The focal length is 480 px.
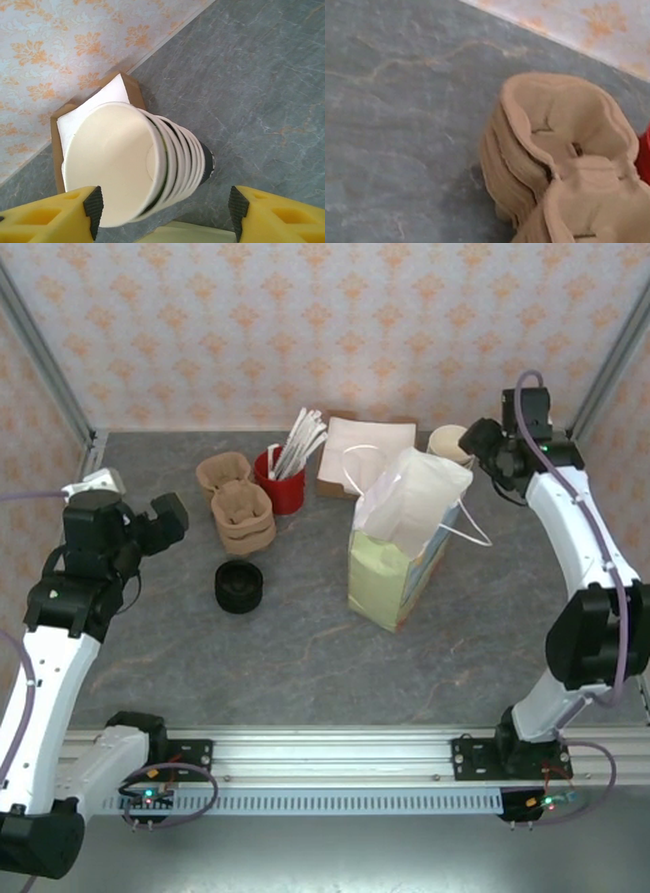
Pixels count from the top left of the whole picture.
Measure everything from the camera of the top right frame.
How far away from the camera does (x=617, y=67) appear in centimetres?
62.6

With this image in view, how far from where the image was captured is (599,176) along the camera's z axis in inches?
13.24

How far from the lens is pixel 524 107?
0.400m

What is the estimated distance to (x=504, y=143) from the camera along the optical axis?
1.184 feet

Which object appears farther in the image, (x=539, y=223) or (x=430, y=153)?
(x=430, y=153)

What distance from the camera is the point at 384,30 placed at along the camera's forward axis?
20.53 inches

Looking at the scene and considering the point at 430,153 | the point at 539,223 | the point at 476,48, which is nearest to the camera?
the point at 539,223

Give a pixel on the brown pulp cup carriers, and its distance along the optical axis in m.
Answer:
(589, 237), 0.348 m

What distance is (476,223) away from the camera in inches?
16.58

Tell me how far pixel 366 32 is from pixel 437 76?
8.9 centimetres

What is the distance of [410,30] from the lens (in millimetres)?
534

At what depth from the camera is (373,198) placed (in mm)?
404

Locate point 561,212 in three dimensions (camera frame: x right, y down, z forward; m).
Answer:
(0.051, 0.062, 0.325)

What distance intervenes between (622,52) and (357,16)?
32.3cm

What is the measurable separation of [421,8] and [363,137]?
192 mm

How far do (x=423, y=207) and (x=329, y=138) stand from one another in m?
0.104

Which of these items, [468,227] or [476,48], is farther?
[476,48]

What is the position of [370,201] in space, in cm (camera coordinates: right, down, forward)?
(-9.9, 6.8, 40.2)
